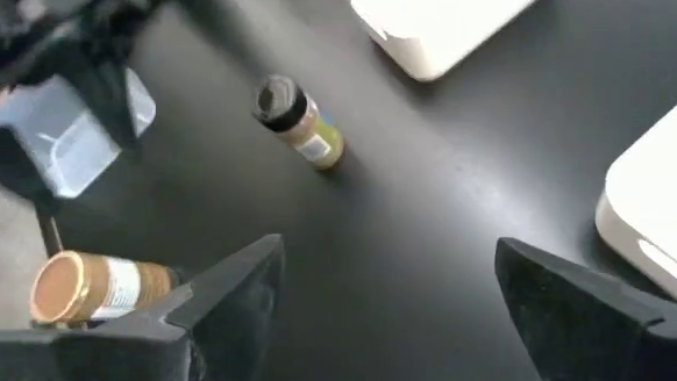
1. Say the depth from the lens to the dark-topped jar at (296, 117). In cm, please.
31.0 cm.
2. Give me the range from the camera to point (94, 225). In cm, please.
51.1 cm.
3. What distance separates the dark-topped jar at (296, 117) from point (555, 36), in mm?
256 mm.
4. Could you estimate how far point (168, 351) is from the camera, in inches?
2.2 in.
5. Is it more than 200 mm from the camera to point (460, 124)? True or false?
True.
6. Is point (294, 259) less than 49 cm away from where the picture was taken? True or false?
True.
